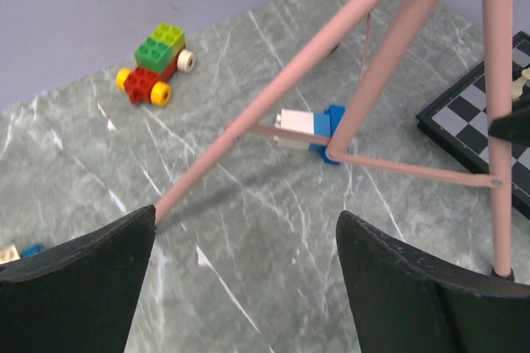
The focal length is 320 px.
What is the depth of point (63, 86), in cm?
39.6
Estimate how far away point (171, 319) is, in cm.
28.5
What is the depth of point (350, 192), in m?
0.37
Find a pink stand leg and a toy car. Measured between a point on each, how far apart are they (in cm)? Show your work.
Pink stand leg: at (500, 59), depth ~ 18.6 cm
Toy car: at (162, 55), depth ~ 37.3 cm
Gap in the image plane ~ 26.7 cm
Depth gap = 37.3 - 18.6 = 18.7 cm
Straight-line distance = sqrt(gap in the image plane**2 + depth gap**2) = sqrt(26.7**2 + 18.7**2) = 32.6 cm
